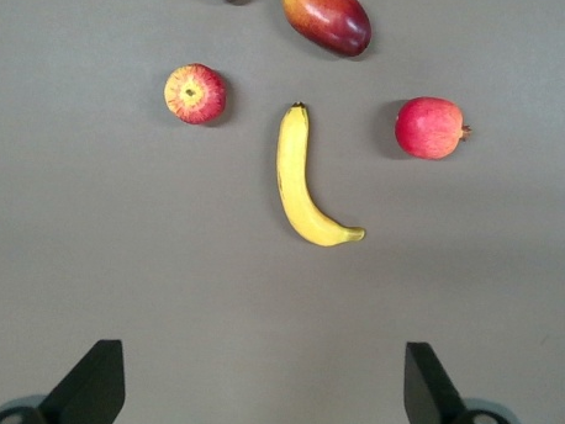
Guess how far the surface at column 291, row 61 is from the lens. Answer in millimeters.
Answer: 597 mm from the camera.
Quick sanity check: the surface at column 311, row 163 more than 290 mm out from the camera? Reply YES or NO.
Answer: YES
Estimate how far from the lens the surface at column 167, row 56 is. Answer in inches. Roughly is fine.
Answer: I'd estimate 24 in.
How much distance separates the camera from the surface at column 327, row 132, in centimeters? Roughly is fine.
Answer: Looks like 61 cm.
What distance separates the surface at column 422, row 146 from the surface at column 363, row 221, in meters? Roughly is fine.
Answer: 0.14 m
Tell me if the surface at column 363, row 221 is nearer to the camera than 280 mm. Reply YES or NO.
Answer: NO
